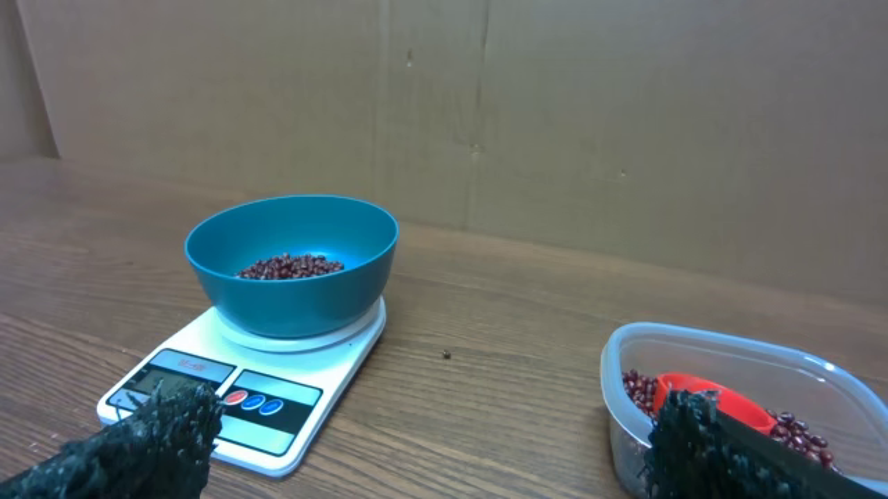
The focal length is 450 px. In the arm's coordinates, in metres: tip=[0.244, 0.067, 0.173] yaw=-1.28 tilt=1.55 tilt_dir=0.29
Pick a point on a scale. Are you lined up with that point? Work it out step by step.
Scale: pixel (244, 395)
Where the gripper would land if it went straight down: below the picture
Offset right in the picture ~ -0.130 m
Offset up in the picture ~ 0.166 m
Picture right, in the arm's axes = (cos(yaw), sin(yaw)) = (cos(-1.28), sin(-1.28)) = (0.287, -0.958)
Picture up, in the arm's axes = (-sin(yaw), cos(yaw)) = (0.958, 0.287)
Move = offset right * picture right + offset up * picture up = -0.130 * (0.287, -0.958) + 0.166 * (0.958, 0.287) = (0.122, 0.172) m
Target = tip + move = (0.244, 0.067) + (0.122, 0.172) = (0.366, 0.239) m
Length of the move = sqrt(0.122**2 + 0.172**2) = 0.211 m
Lined up (within 0.02 m)? 0.211 >= 0.02, so no
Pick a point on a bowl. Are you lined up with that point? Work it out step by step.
Bowl: pixel (293, 264)
Where the gripper would land if it went straight down: below the picture
Offset right in the picture ~ -0.133 m
Offset up in the picture ~ 0.300 m
Picture right, in the arm's axes = (cos(yaw), sin(yaw)) = (cos(-1.28), sin(-1.28)) = (0.287, -0.958)
Picture up, in the arm's axes = (-sin(yaw), cos(yaw)) = (0.958, 0.287)
Move = offset right * picture right + offset up * picture up = -0.133 * (0.287, -0.958) + 0.300 * (0.958, 0.287) = (0.249, 0.214) m
Target = tip + move = (0.244, 0.067) + (0.249, 0.214) = (0.493, 0.281) m
Length of the move = sqrt(0.249**2 + 0.214**2) = 0.328 m
Lined up (within 0.02 m)? 0.328 >= 0.02, so no
